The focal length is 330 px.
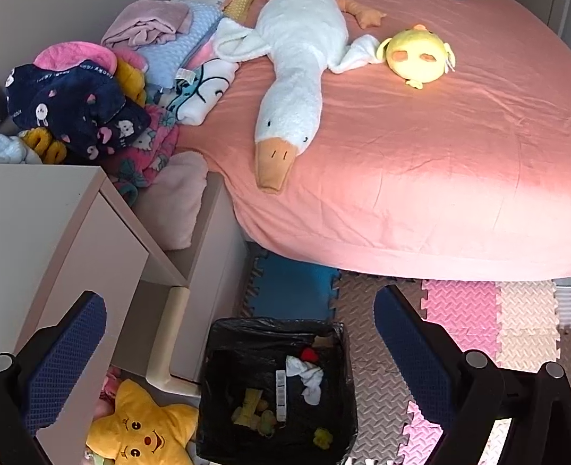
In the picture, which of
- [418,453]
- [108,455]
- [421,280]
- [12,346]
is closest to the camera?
[12,346]

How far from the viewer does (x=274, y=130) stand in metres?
0.618

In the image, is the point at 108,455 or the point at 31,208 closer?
the point at 31,208

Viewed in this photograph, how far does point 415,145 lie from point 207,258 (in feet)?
1.719

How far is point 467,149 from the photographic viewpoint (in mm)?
665

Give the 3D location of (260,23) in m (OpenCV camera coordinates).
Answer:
(-0.055, -0.602, 0.807)

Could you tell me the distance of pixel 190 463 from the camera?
0.735m

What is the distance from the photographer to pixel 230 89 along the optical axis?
795 millimetres

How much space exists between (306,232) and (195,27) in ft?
2.134

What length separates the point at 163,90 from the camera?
685mm

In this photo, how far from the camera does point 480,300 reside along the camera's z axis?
924mm

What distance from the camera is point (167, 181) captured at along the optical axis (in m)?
0.640

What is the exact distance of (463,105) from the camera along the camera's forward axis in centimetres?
73.9

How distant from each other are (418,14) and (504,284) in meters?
1.072

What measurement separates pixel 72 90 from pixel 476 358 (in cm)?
64.1

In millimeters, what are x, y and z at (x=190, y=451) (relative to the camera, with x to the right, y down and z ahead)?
(-245, 645, 767)

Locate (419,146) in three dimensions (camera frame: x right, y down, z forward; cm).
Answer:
(31.0, -18.6, 68.0)

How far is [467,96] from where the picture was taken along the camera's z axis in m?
0.755

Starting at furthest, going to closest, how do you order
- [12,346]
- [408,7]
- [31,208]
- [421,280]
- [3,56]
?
[408,7]
[421,280]
[3,56]
[31,208]
[12,346]

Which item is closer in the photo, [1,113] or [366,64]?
[1,113]

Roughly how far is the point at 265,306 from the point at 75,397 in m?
0.725

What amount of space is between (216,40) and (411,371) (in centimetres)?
92.4

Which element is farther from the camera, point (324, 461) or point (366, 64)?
point (366, 64)
